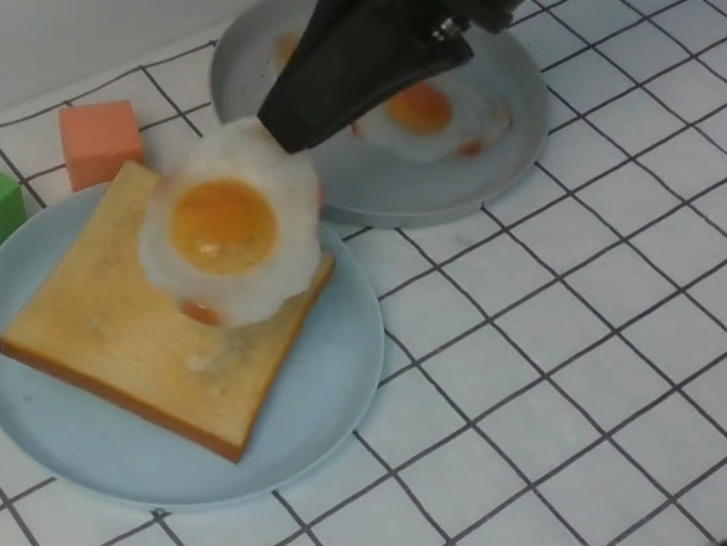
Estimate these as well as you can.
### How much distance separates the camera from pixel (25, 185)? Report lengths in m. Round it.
0.57

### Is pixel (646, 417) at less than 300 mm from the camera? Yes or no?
No

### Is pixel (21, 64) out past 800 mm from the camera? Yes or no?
No

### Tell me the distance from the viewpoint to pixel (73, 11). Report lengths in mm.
591

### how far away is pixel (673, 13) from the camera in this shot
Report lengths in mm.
746

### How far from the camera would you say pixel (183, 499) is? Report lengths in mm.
469

